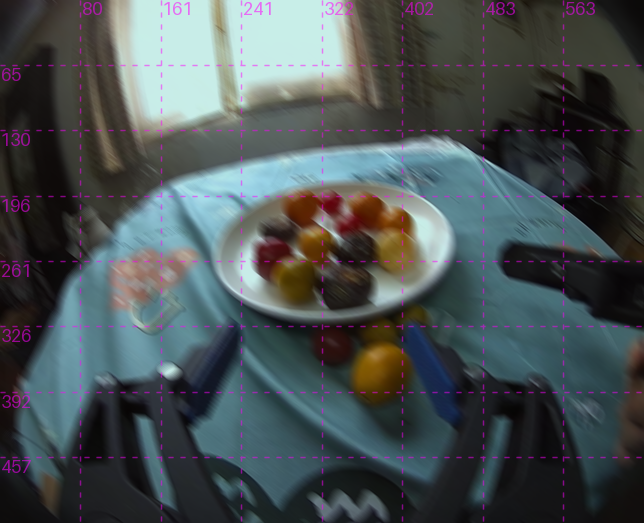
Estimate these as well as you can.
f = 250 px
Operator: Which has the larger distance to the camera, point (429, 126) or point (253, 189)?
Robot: point (429, 126)
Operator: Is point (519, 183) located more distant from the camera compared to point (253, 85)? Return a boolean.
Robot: false
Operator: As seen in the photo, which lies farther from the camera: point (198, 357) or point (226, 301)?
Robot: point (226, 301)
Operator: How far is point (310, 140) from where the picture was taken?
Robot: 1022 mm
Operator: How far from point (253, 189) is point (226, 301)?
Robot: 297 mm
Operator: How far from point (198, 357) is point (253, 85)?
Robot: 1116 mm
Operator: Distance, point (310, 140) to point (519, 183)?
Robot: 872 mm
